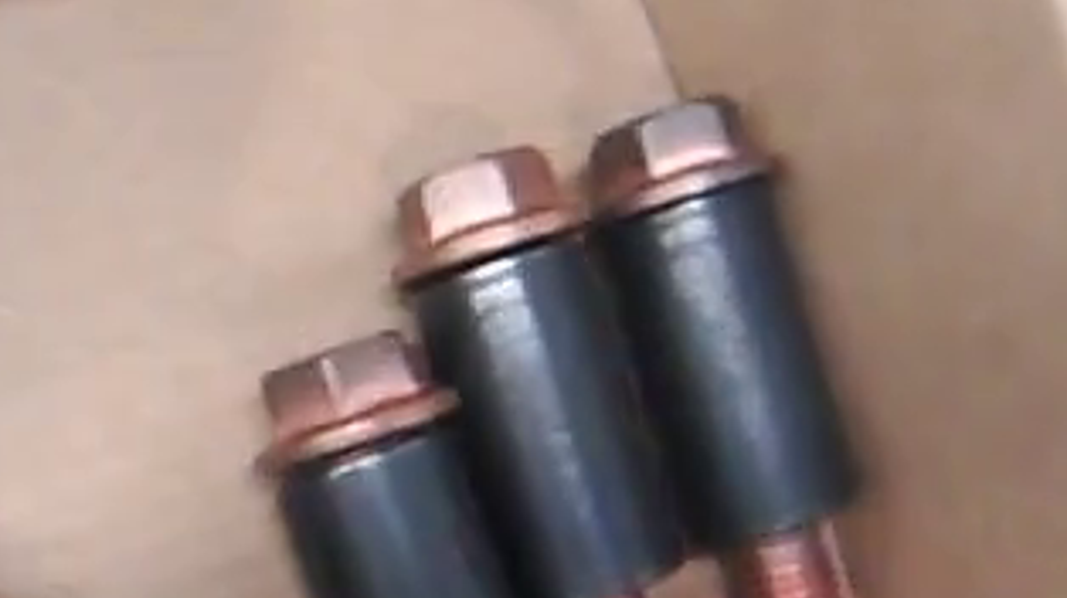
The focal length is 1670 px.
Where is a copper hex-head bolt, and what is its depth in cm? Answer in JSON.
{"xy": [732, 368], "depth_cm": 16.4}
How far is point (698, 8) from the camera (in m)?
0.170
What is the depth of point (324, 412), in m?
0.155
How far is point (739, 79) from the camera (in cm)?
16.8
